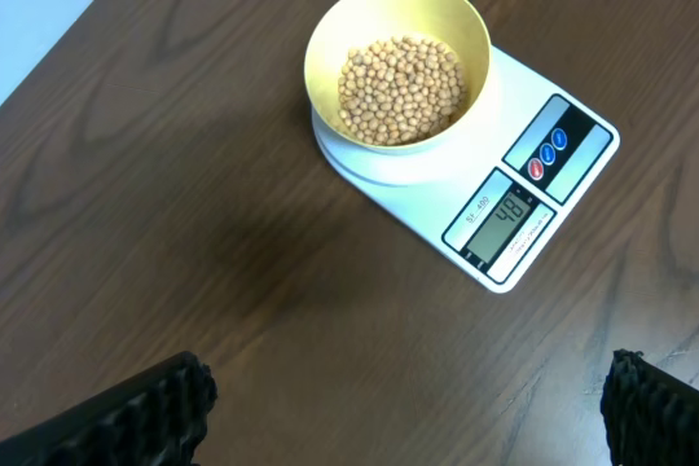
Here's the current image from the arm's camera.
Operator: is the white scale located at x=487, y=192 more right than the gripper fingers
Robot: Yes
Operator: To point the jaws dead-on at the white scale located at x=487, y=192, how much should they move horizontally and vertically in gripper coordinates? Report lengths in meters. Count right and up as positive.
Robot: (+0.056, -0.035)
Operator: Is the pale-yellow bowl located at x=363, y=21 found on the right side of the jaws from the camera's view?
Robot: No
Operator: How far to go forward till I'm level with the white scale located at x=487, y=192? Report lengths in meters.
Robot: 0.215
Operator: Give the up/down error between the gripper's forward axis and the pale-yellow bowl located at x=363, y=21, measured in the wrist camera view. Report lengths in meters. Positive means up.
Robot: +0.076
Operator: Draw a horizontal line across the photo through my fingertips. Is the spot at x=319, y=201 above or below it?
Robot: Above
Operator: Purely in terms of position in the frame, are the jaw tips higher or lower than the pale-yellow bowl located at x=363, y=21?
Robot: Lower
